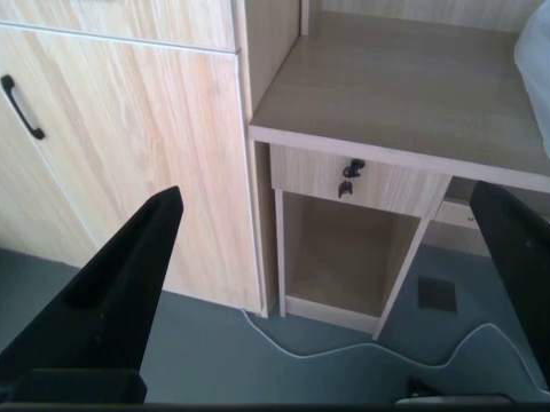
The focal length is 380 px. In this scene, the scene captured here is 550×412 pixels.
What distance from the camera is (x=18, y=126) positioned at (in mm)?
727

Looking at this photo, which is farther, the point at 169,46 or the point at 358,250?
the point at 358,250

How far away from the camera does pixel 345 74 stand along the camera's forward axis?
0.69 metres

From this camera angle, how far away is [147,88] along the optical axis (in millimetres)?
584

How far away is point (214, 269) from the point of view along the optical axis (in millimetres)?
932

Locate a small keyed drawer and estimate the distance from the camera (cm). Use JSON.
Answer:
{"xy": [350, 177], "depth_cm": 59.4}

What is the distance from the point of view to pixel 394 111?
2.003ft

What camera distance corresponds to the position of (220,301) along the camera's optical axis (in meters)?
1.05

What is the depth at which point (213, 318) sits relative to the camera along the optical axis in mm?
1110

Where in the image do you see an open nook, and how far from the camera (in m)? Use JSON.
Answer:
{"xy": [340, 258], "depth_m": 1.104}

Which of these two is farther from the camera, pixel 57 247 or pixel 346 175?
pixel 57 247

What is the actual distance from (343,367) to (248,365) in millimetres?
260

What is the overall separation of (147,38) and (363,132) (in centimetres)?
33.6

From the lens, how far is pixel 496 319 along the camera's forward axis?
1073 millimetres

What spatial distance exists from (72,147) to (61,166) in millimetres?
83

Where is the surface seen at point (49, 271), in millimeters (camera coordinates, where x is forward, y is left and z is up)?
(1221, 717, -212)

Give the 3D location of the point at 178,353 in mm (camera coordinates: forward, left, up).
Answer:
(1050, 268, -413)

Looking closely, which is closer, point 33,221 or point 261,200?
point 261,200

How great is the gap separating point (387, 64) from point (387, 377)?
2.582 feet
